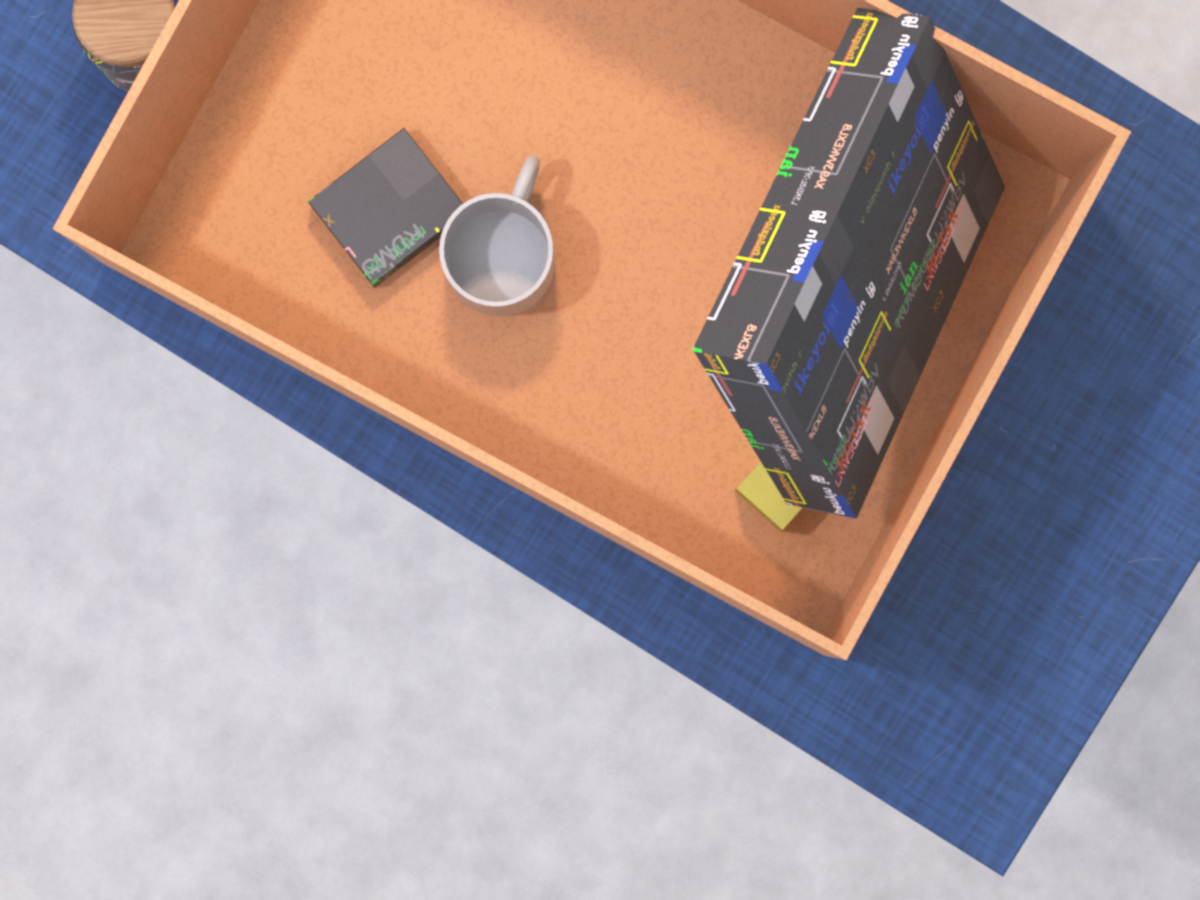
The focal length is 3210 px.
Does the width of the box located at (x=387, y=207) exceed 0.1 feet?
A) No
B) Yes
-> B
